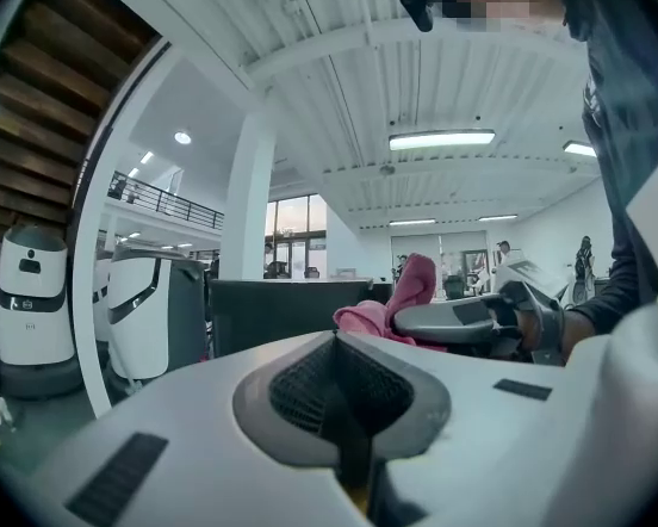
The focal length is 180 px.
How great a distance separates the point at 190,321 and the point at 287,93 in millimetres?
2206

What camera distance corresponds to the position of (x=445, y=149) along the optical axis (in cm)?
202.6

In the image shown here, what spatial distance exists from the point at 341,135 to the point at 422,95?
1.07 metres

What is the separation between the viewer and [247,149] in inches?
48.12

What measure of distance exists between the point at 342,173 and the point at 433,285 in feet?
9.94

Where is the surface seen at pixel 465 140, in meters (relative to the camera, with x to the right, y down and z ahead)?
(1.480, -1.293, 1.377)

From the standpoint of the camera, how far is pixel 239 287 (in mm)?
359

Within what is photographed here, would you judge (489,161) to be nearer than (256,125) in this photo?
No

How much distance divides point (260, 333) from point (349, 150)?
262.2 centimetres

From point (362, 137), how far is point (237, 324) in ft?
8.11

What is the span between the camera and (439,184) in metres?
3.04

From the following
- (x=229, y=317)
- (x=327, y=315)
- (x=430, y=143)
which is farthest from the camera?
(x=430, y=143)

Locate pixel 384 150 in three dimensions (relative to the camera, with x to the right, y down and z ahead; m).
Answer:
(0.800, -1.605, 2.214)

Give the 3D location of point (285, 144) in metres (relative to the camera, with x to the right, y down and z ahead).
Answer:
(-0.512, -1.362, 1.783)

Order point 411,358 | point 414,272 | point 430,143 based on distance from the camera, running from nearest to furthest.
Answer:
point 411,358, point 414,272, point 430,143

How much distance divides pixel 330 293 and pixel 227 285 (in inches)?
9.24

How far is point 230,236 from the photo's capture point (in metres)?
1.19

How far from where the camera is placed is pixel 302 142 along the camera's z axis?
194.4cm

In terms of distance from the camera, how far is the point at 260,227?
4.218 ft

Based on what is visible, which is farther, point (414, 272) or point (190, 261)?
point (190, 261)

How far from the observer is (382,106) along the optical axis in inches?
55.48

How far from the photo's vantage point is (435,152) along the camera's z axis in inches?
83.19

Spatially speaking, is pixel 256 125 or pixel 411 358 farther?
pixel 256 125
